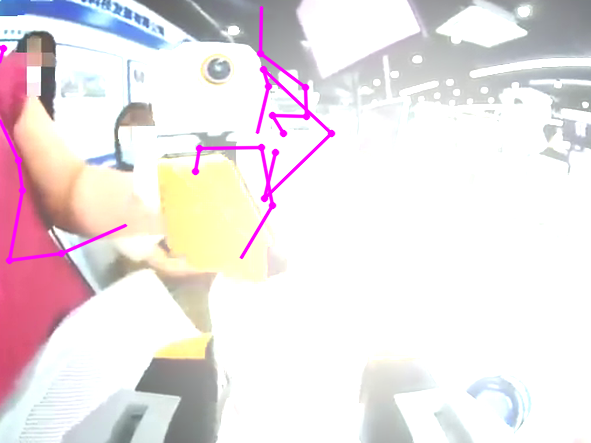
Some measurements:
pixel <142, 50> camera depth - 145.2 cm.
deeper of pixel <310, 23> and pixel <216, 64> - Pixel <310, 23>.
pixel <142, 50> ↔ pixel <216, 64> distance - 229.3 cm.
